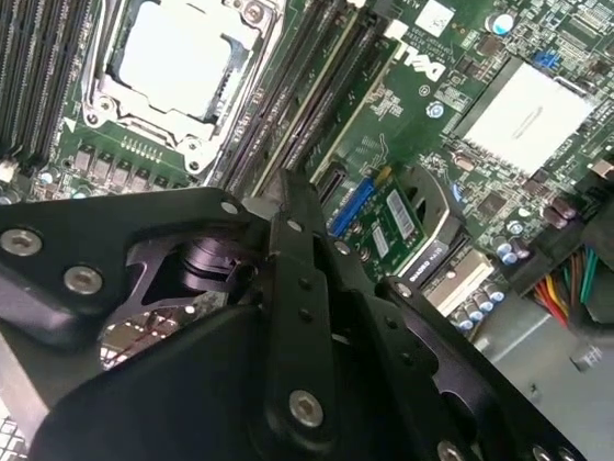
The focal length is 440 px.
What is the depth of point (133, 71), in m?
0.20
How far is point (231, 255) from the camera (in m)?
0.12
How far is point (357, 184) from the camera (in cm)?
23.6
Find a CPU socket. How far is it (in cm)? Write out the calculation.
Position in the image: (183, 41)
Endpoints: (91, 42), (257, 80)
Apparent size = √((257 - 91)² + (80 - 42)²) = 170 px
Real size ≈ 7.8 cm
Distance = focal length × real size / apparent size = 440 × 7.8 / 170 = 20.2 cm
